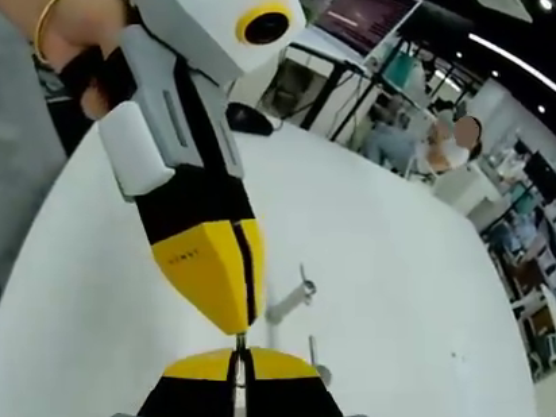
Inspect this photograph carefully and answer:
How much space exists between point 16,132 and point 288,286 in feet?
1.05

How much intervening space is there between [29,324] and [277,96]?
2619 mm

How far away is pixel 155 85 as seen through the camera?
9.1 centimetres

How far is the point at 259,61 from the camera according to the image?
5.63 inches

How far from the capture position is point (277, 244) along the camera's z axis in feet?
1.09

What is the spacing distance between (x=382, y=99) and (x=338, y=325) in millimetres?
3204

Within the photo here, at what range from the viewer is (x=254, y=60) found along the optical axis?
140mm

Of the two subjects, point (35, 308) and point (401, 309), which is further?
point (401, 309)

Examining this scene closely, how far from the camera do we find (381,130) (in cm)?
223.9

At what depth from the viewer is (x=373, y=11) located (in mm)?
588

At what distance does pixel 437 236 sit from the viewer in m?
0.62

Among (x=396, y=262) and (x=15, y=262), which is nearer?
(x=15, y=262)

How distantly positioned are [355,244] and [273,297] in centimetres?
18.5

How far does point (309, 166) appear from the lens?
0.50m

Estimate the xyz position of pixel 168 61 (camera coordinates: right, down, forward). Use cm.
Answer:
(-4.5, -6.5, 10.5)

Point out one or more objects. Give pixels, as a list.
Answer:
- cotter pin (242,350)

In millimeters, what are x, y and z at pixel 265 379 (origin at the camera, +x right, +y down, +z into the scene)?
(-2, 52, 76)

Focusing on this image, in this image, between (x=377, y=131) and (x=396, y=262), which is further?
(x=377, y=131)
